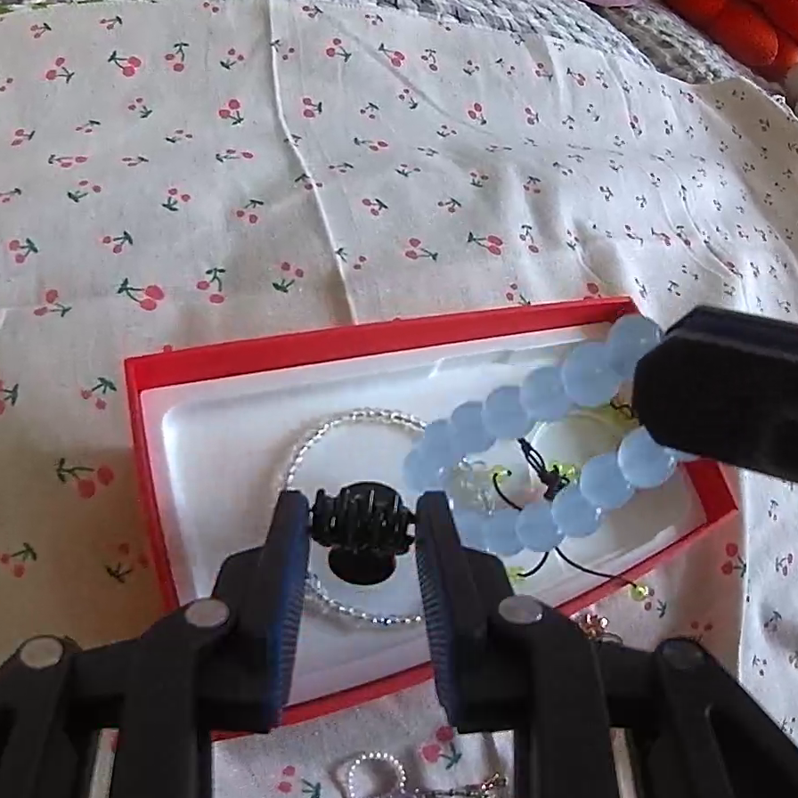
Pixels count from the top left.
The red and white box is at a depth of 14cm.
